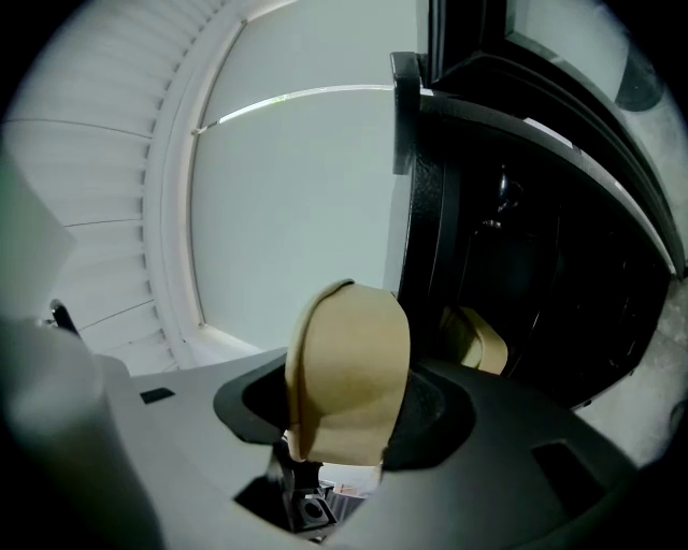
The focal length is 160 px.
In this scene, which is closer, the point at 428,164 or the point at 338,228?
the point at 428,164

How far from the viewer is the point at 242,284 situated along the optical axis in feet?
3.265

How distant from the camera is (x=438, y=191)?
3.54 inches

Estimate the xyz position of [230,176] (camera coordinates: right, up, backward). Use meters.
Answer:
(-0.750, 0.618, -0.849)

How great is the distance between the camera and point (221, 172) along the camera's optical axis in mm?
857

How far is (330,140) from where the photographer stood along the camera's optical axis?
696 millimetres

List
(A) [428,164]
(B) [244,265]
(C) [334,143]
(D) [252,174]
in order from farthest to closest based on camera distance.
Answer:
(B) [244,265]
(D) [252,174]
(C) [334,143]
(A) [428,164]

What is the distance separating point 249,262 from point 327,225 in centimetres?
56.2

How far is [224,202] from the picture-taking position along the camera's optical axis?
899 millimetres

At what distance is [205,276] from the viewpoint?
108.5cm

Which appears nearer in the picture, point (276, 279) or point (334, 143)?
point (334, 143)

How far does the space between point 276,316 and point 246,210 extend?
2.273ft

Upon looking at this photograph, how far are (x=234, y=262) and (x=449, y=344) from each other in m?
1.192

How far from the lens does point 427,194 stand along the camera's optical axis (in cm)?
9.2

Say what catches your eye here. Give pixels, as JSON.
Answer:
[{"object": "container", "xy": [347, 361]}]

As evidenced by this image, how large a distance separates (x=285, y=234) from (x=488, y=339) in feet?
2.966

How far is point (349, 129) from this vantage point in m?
0.667

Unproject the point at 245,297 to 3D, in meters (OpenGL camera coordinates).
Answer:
(-0.684, -0.182, -1.012)
